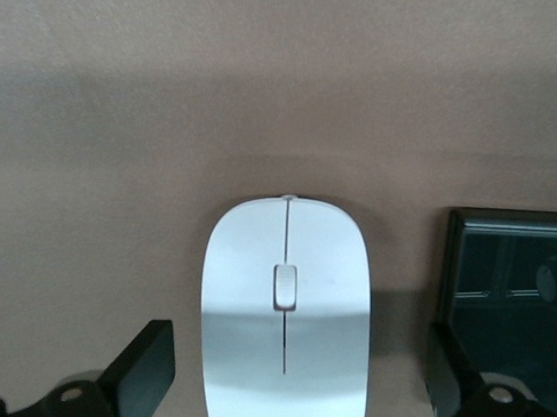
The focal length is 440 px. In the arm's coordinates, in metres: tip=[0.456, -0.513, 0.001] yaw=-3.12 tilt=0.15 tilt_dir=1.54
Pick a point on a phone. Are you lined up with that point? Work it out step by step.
Phone: at (552, 297)
Where the gripper would land: (300, 347)
Offset right in the picture: about 0.087 m
Offset up in the picture: about 0.022 m
Picture right, in the arm's axes = (cos(yaw), sin(yaw)) = (cos(-3.12), sin(-3.12)) = (-1.000, -0.022)
Picture up, in the arm's axes = (-sin(yaw), cos(yaw)) = (0.022, -1.000)
Move = offset right * picture right + offset up * picture up = 0.087 * (-1.000, -0.022) + 0.022 * (0.022, -1.000) = (-0.087, -0.024) m
New position = tip + move = (0.456, -0.513) + (-0.087, -0.024) = (0.369, -0.537) m
Distance to move = sqrt((-0.087)^2 + (-0.024)^2) = 0.090 m
Lined up (within 0.02 m)? 0.090 >= 0.02, so no
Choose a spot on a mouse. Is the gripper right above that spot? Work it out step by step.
Mouse: at (286, 320)
Where the gripper would land: (300, 347)
Offset right in the picture: about -0.003 m
Offset up in the picture: about 0.023 m
Picture right, in the arm's axes = (cos(yaw), sin(yaw)) = (cos(-3.12), sin(-3.12)) = (-1.000, -0.022)
Picture up, in the arm's axes = (-sin(yaw), cos(yaw)) = (0.022, -1.000)
Move = offset right * picture right + offset up * picture up = -0.003 * (-1.000, -0.022) + 0.023 * (0.022, -1.000) = (0.004, -0.023) m
New position = tip + move = (0.456, -0.513) + (0.004, -0.023) = (0.460, -0.536) m
Distance to move = sqrt(0.004^2 + (-0.023)^2) = 0.023 m
Lined up (within 0.02 m)? 0.023 >= 0.02, so no
